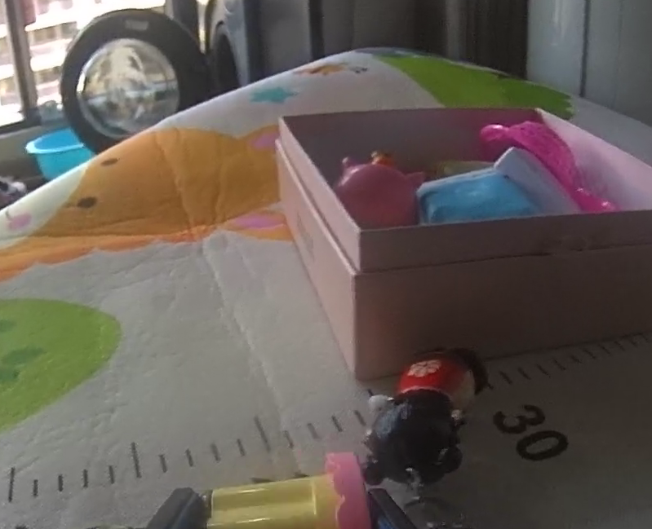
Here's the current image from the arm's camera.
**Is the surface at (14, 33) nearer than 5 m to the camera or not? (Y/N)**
Y

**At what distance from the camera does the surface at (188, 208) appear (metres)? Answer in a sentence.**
It's roughly 0.427 m from the lens.

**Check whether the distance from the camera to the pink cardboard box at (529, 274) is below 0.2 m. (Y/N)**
N

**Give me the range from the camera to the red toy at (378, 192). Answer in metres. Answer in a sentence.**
Its depth is about 0.320 m.

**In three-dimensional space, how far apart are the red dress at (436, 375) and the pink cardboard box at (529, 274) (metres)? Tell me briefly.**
About 0.066 m.

